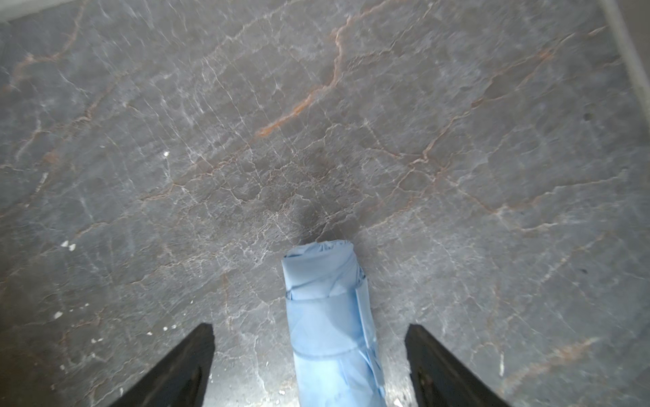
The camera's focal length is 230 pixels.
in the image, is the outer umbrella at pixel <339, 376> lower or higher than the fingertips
Lower

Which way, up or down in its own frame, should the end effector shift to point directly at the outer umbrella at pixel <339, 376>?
Down

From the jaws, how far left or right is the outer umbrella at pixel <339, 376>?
1.3 centimeters right

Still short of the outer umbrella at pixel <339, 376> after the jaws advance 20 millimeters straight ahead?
No

